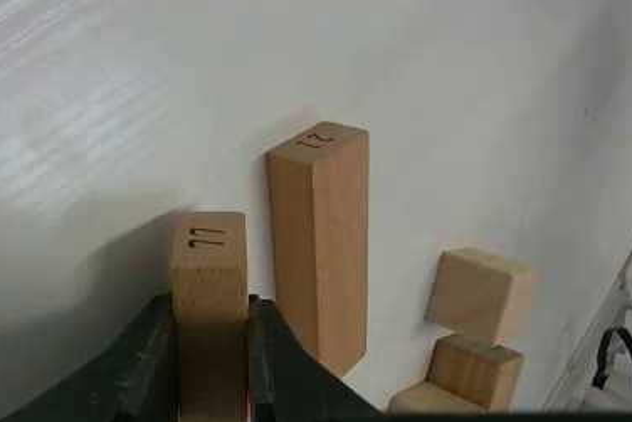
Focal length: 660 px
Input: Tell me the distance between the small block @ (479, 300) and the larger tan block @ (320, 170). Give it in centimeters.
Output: Between the small block @ (479, 300) and the larger tan block @ (320, 170), the distance is 12.8 cm.
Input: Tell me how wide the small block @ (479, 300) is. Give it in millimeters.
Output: The breadth of the small block @ (479, 300) is about 38 mm.
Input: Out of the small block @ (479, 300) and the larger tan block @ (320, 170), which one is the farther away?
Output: Of the pair the small block @ (479, 300) and the larger tan block @ (320, 170), the one farther out is the small block.
